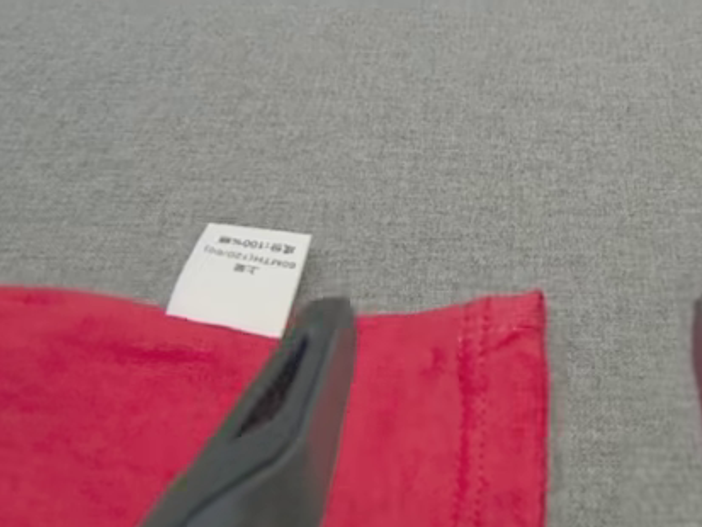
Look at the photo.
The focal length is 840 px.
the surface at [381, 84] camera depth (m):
0.271
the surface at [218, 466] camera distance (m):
0.083
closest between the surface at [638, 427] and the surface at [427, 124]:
surface at [638, 427]
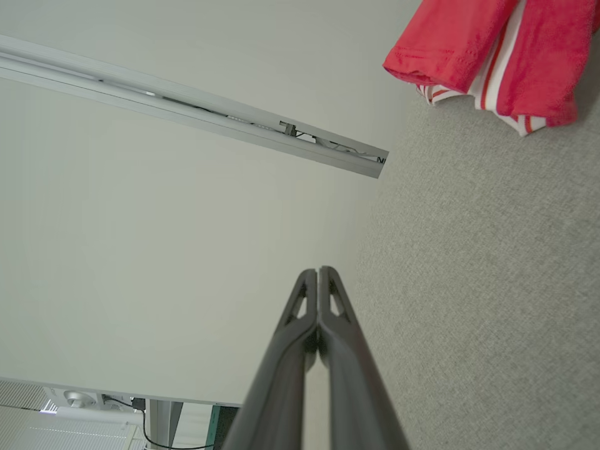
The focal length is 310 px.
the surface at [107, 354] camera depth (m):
0.979
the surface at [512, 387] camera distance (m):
0.147
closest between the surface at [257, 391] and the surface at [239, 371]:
surface at [257, 391]
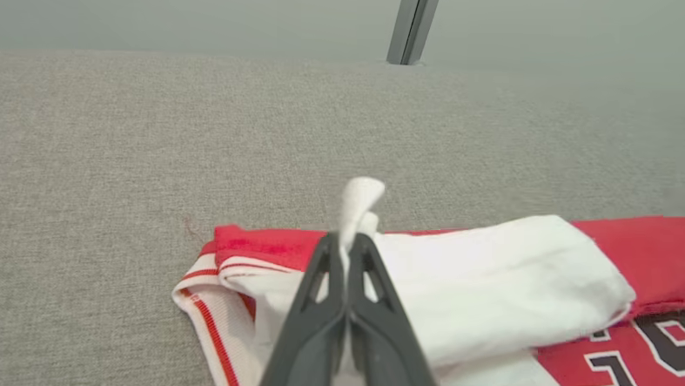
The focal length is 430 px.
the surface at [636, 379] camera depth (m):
0.188
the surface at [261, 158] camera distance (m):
0.266
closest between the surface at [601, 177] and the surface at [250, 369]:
surface at [250, 369]
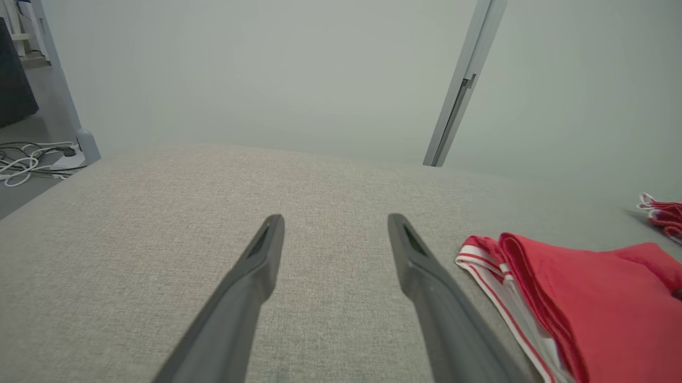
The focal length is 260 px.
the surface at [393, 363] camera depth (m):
0.169
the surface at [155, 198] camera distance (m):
0.279
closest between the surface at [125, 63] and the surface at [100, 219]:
surface at [100, 219]
